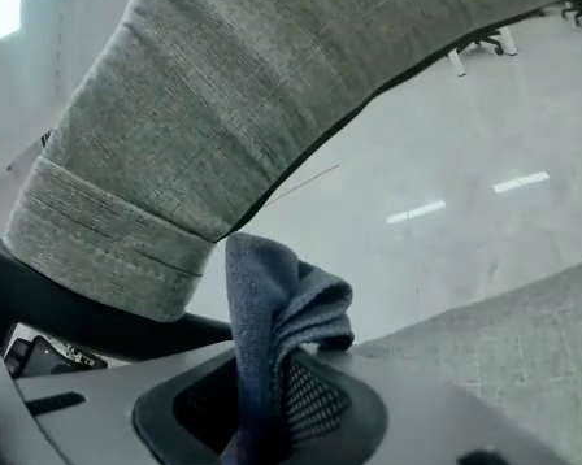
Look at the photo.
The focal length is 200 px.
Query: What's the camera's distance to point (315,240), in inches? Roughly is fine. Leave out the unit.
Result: 39
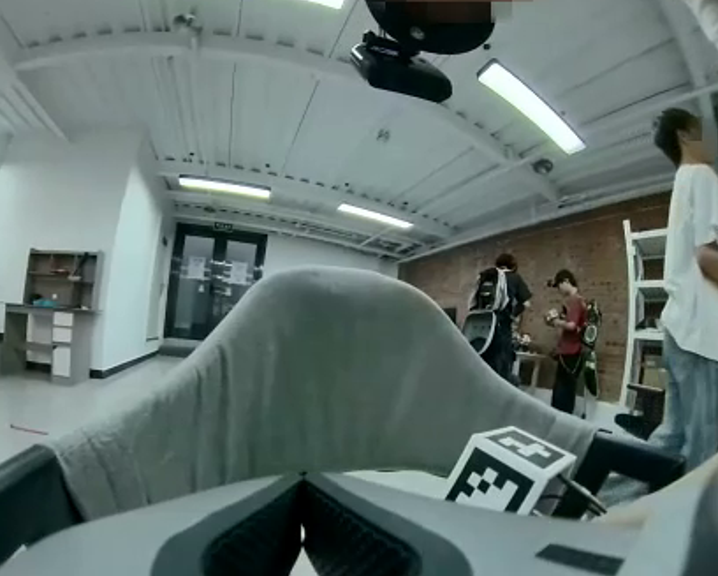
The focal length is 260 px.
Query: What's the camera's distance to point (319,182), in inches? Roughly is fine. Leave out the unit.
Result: 152
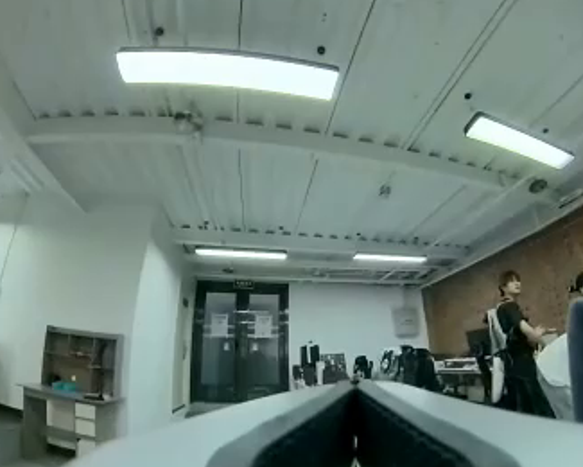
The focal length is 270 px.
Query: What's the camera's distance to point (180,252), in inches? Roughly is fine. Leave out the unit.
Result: 165
